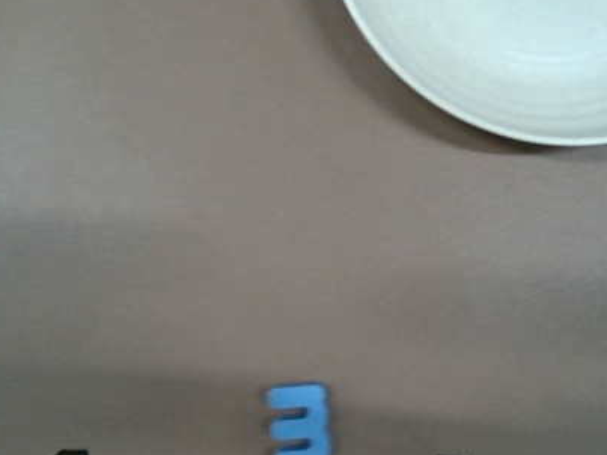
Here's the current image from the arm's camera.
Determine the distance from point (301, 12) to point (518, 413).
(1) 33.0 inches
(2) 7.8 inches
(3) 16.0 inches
2
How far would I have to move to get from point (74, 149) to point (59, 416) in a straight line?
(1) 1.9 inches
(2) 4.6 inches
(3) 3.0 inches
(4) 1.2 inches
2
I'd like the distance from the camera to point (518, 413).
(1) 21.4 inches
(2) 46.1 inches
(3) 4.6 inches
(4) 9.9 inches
4
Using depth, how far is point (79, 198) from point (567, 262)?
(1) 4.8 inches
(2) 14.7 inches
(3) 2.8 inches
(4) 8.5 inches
4
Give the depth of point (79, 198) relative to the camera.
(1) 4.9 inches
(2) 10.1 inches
2
